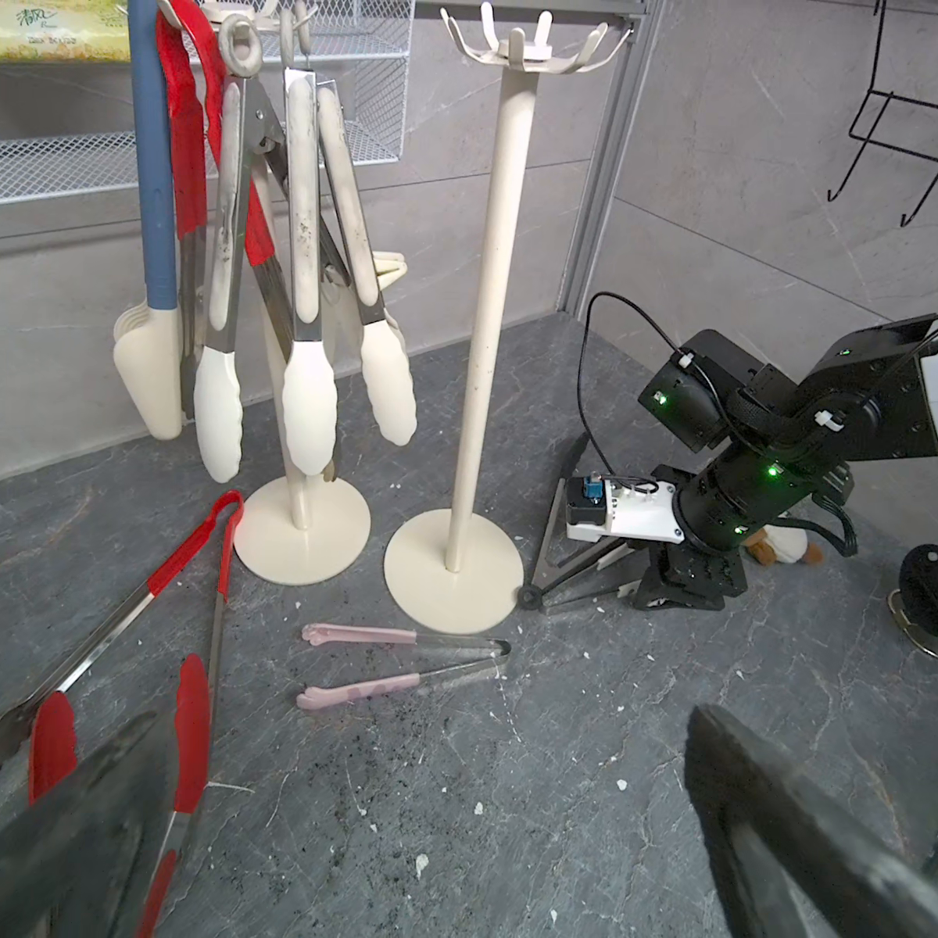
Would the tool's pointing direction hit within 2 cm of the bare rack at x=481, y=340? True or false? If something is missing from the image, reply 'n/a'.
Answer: False
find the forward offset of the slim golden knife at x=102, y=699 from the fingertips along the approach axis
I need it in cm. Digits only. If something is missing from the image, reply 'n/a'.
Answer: n/a
